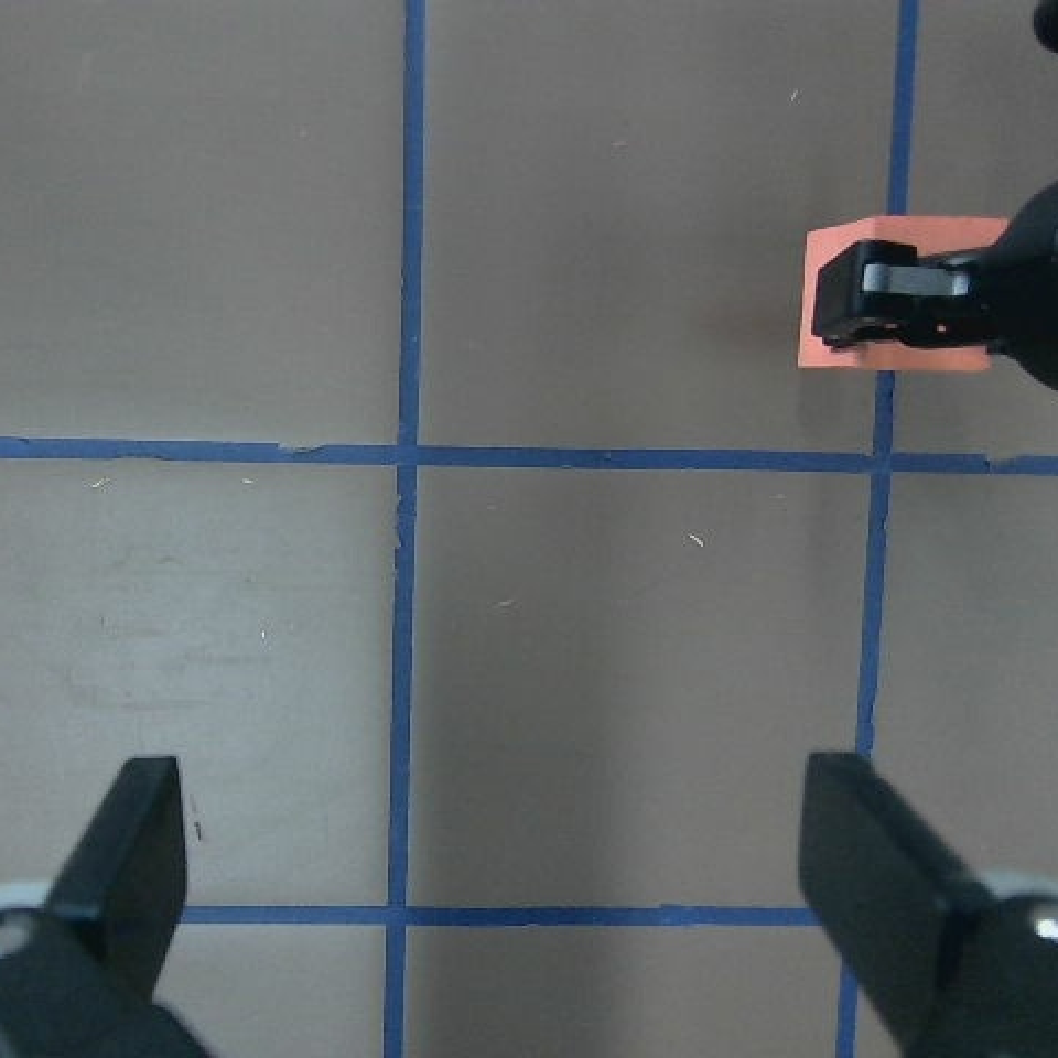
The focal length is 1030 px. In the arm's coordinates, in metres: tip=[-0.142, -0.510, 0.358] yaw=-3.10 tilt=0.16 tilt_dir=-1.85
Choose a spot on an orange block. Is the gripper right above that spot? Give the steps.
Orange block: at (940, 232)
Going straight down, the gripper lands at: (422, 562)
Offset right in the picture: about 0.220 m
Offset up in the picture: about 0.146 m
Picture right, in the arm's axes = (cos(yaw), sin(yaw)) = (cos(-3.10), sin(-3.10)) = (-0.999, -0.042)
Picture up, in the arm's axes = (-sin(yaw), cos(yaw)) = (0.042, -0.999)
Move = offset right * picture right + offset up * picture up = 0.220 * (-0.999, -0.042) + 0.146 * (0.042, -0.999) = (-0.214, -0.155) m
Target = tip + move = (-0.142, -0.510) + (-0.214, -0.155) = (-0.356, -0.665) m
Distance to move = sqrt((-0.214)^2 + (-0.155)^2) = 0.264 m
Lined up (within 0.02 m)? 0.264 >= 0.02, so no
